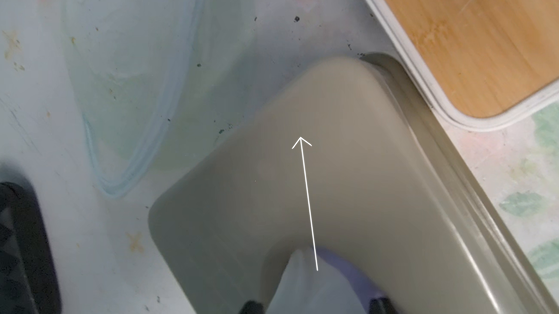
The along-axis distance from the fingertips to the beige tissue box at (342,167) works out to 1.9 centimetres.
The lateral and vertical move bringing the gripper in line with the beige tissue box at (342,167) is 0.8 centimetres to the right and 3.7 centimetres up.
